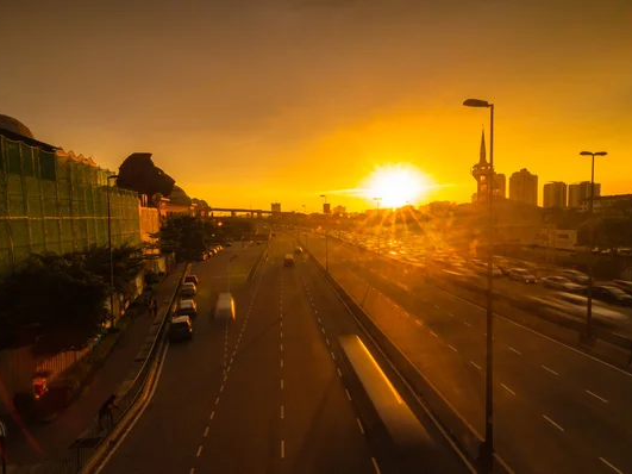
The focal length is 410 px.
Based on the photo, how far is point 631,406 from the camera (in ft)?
60.8

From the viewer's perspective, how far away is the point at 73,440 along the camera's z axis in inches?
657

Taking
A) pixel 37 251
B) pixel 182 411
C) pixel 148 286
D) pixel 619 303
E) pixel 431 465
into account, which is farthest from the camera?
pixel 148 286

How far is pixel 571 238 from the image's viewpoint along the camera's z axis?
77.4m

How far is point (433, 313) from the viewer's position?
37.8 metres

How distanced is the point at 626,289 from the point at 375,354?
110 ft

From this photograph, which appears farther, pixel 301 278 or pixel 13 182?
pixel 301 278

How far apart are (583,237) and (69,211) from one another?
7386 centimetres

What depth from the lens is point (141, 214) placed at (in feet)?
183

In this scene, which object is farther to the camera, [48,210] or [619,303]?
[619,303]

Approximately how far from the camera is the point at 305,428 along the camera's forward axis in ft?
57.1

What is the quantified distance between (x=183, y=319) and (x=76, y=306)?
11508 mm

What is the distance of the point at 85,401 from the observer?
2059cm

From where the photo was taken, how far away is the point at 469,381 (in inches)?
856

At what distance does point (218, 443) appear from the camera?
1619cm

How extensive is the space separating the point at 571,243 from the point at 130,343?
76.6 m

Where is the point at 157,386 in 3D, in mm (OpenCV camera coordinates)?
(-8749, 8250, 22470)

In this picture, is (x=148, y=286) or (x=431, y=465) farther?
(x=148, y=286)

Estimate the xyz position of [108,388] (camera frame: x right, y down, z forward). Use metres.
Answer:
(-11.28, 8.27, 22.06)

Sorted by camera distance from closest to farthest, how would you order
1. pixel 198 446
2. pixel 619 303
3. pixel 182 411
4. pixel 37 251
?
pixel 198 446
pixel 182 411
pixel 37 251
pixel 619 303

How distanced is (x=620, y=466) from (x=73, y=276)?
83.4 ft

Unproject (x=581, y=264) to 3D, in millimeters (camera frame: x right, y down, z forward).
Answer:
(39224, 4167, 62647)

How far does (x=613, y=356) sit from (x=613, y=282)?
27549 mm
